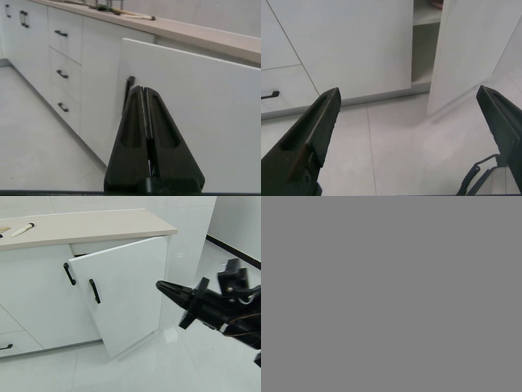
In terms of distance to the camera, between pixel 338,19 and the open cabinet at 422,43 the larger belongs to the open cabinet at 422,43.
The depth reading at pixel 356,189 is 691 mm.
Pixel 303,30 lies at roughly 566 mm from the camera.
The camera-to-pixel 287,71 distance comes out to 668 mm.
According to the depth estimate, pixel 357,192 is 682 mm from the camera.
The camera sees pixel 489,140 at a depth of 787 mm.
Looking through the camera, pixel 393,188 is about 686 mm away.
